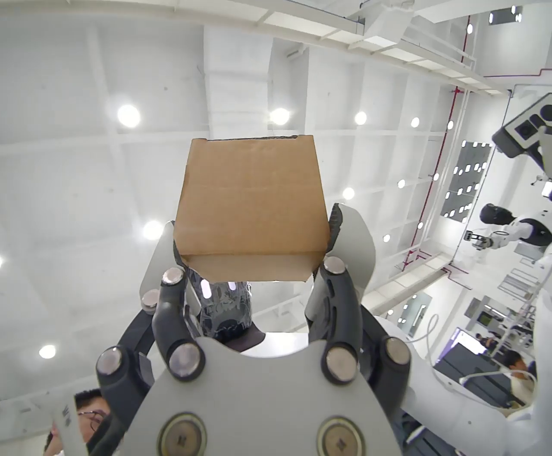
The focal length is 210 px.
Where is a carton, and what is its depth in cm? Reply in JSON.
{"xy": [251, 203], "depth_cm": 10.9}
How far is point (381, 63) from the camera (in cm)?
408.1
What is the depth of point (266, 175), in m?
0.116
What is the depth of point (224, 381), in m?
0.052
